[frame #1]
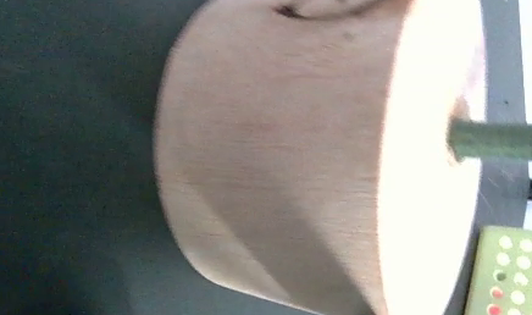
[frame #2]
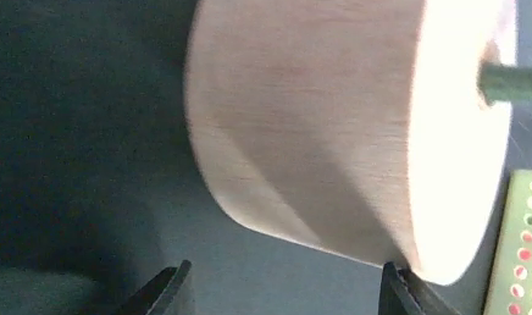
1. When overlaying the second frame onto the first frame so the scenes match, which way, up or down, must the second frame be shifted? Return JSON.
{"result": "down"}
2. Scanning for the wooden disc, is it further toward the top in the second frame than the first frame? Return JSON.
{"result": "yes"}
